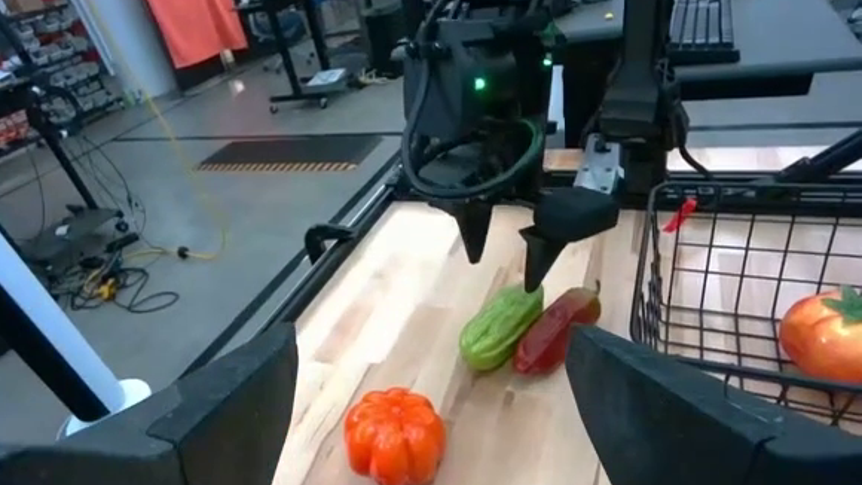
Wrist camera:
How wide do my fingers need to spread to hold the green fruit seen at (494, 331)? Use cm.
4.3 centimetres.

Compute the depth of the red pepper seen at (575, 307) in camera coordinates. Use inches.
18.2 inches.

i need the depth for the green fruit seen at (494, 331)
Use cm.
44.9 centimetres.

